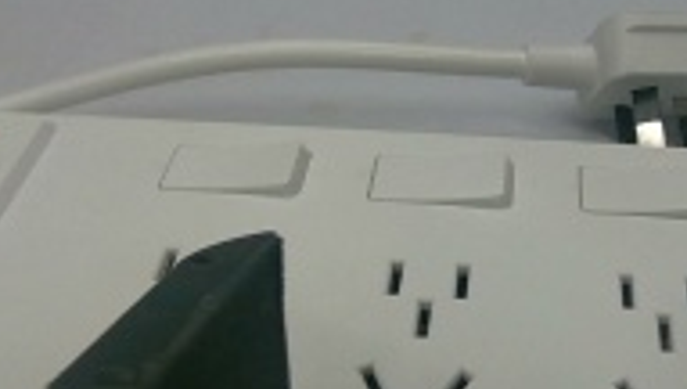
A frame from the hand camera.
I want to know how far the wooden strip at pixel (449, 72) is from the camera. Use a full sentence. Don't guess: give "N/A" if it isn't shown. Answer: N/A
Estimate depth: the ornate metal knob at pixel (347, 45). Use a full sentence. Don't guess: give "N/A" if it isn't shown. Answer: N/A
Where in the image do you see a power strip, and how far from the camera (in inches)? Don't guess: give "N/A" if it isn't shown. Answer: (526, 221), 6.2 in
